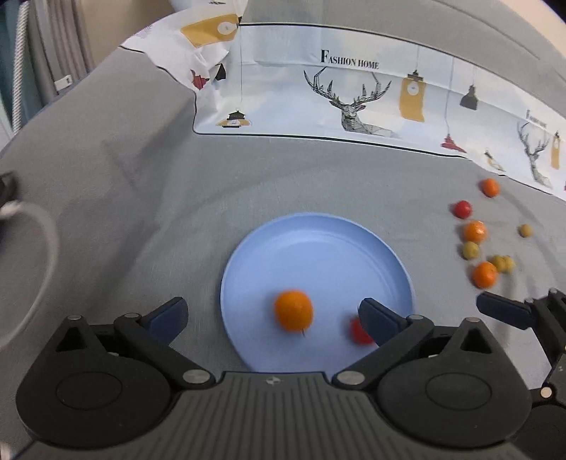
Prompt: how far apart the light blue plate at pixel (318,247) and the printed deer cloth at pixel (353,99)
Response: Taking depth into account, the light blue plate at pixel (318,247) and the printed deer cloth at pixel (353,99) are 395 mm apart.

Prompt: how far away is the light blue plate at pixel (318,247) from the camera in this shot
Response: The camera sees the light blue plate at pixel (318,247) at a depth of 295 mm.

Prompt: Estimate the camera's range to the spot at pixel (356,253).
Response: The spot at pixel (356,253) lies at roughly 292 mm from the camera.

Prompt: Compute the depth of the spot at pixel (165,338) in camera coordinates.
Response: The estimated depth of the spot at pixel (165,338) from the camera is 108 mm.

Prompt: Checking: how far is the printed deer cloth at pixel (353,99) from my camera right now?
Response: The camera depth at the printed deer cloth at pixel (353,99) is 503 mm.

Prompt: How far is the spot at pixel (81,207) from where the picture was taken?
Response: The spot at pixel (81,207) sits 172 mm from the camera.

